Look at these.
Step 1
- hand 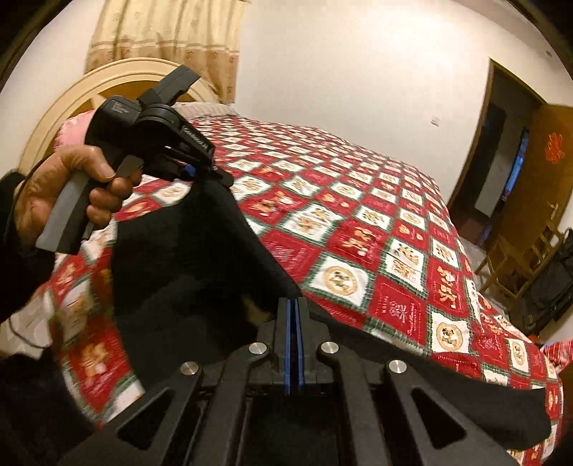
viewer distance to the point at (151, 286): 0.214 metres
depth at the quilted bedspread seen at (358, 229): 0.399 metres
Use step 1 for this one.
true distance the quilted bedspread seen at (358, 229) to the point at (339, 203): 0.105 metres
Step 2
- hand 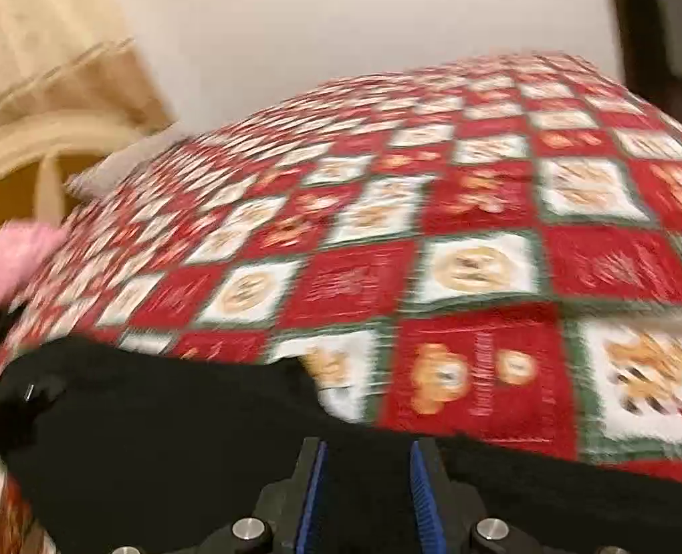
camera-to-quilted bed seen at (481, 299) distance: 0.232 metres
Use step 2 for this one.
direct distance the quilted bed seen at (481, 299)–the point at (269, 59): 2.236 metres
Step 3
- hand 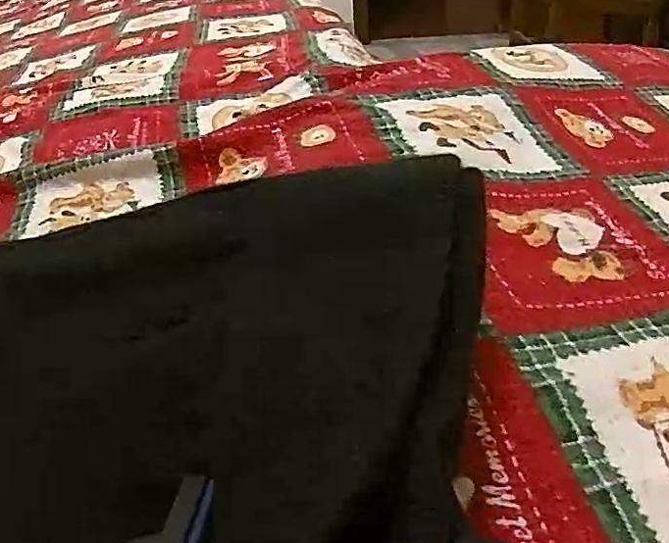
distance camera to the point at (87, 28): 0.656 metres
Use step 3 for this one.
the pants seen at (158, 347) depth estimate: 0.164 metres
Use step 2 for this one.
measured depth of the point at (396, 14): 1.819 metres
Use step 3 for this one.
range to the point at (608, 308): 0.184 metres
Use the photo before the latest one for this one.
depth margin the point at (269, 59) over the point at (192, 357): 1.741 metres
